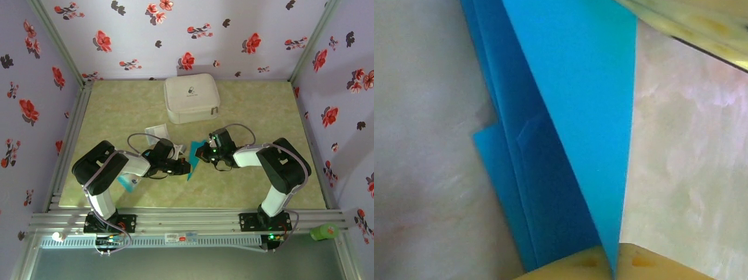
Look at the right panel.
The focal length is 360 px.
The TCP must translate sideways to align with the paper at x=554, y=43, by 1.2 centimeters left.
